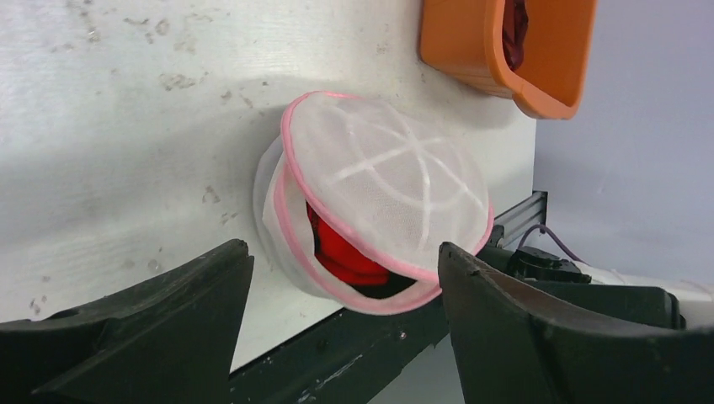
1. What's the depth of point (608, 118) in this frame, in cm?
That's 64.6 centimetres.
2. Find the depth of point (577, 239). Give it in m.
I'd estimate 0.736 metres.
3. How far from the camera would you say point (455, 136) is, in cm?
Somewhere near 48.3 centimetres.
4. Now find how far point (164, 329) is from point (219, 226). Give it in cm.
I get 19.7 centimetres.
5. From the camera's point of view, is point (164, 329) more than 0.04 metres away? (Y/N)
Y.
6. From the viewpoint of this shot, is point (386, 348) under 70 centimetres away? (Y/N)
Y.
